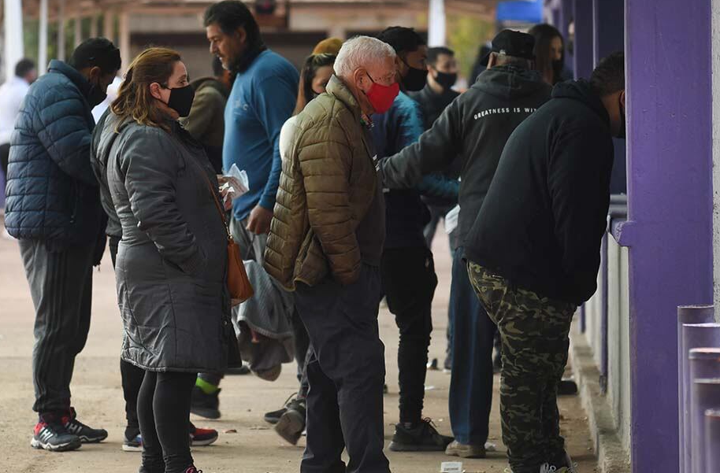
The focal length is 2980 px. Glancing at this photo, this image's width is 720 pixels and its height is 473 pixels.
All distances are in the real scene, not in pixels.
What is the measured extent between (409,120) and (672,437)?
3.76 m

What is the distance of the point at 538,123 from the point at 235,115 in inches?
148

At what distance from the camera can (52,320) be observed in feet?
46.5

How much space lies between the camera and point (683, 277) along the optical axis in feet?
34.1

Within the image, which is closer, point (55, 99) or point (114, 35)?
point (55, 99)

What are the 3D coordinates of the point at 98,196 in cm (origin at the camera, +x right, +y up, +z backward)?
(-123, 19, -1399)

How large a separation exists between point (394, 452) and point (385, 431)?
0.89 meters

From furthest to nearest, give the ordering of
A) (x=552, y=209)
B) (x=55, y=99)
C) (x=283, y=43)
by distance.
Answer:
(x=283, y=43), (x=55, y=99), (x=552, y=209)

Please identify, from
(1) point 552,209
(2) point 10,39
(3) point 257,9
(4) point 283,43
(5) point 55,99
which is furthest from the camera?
(4) point 283,43

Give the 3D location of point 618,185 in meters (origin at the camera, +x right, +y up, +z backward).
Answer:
(1.37, 0.27, -15.78)

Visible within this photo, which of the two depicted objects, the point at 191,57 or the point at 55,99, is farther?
the point at 191,57

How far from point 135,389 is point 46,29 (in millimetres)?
29835

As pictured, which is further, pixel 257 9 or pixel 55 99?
pixel 257 9

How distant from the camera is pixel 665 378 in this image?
10.6 m

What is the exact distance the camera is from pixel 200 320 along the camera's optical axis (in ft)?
37.7

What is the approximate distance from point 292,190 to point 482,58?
8.03 ft

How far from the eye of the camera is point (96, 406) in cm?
1655

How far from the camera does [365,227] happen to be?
1166 cm

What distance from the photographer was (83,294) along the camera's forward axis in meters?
14.4

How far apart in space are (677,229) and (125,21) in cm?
4079

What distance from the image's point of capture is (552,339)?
11.4 metres

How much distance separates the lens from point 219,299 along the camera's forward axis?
11.7 meters

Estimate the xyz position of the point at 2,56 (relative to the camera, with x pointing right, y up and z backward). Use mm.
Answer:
(-8782, 4435, -73136)
